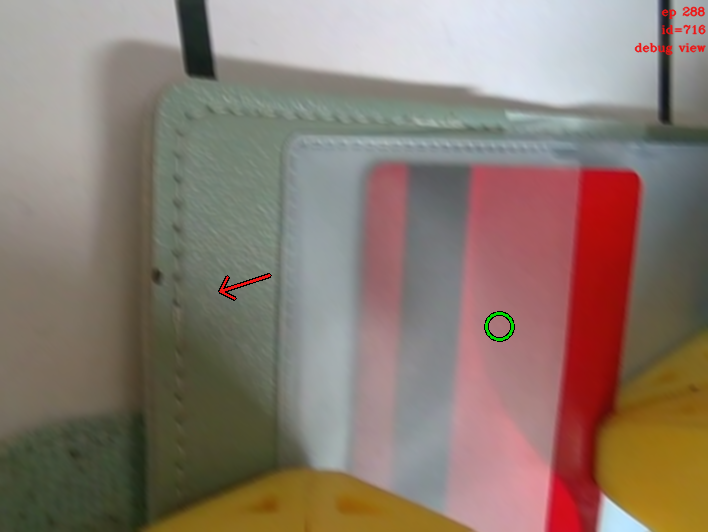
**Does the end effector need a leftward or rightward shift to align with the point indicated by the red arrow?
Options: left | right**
left

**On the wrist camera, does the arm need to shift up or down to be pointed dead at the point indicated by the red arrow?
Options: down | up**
up

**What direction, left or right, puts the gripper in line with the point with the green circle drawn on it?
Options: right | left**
right

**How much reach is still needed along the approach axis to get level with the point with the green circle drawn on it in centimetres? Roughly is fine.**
2 cm

